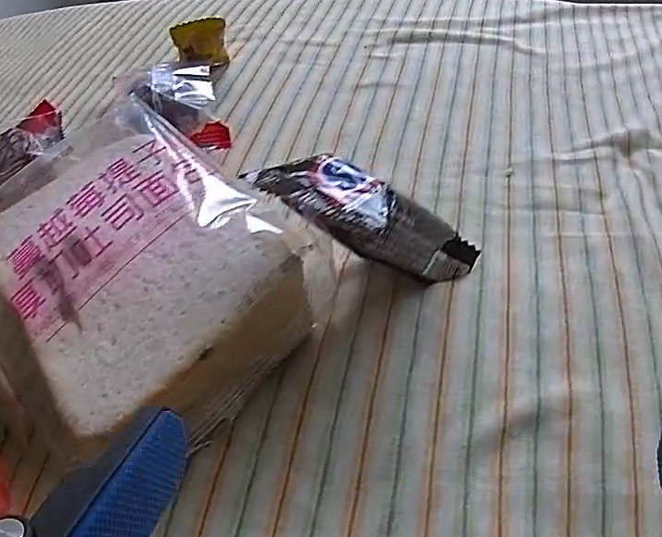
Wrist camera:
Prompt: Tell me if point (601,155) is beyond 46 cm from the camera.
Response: No.

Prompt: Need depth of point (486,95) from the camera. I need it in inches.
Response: 10 in.

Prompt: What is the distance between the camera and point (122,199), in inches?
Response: 6 in.

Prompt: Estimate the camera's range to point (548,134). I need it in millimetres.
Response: 229 mm.

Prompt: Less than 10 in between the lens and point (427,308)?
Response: Yes.

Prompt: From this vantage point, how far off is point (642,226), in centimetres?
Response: 19 cm.

